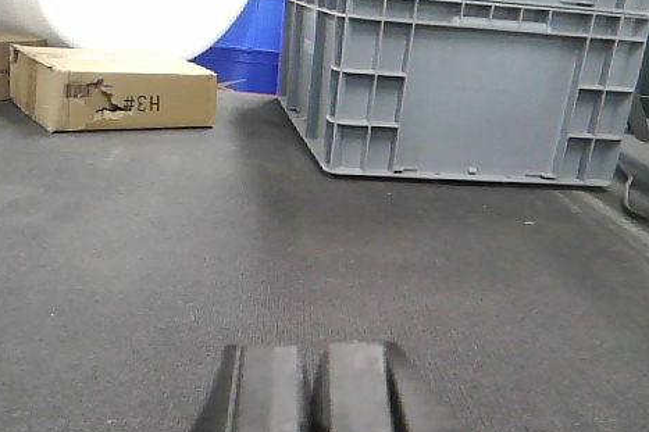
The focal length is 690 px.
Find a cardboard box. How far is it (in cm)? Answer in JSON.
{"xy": [71, 90], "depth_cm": 97.2}
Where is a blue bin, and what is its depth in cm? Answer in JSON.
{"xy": [243, 59], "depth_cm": 171.0}
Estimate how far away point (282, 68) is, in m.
1.367
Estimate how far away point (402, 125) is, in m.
0.874
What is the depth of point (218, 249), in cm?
63.4
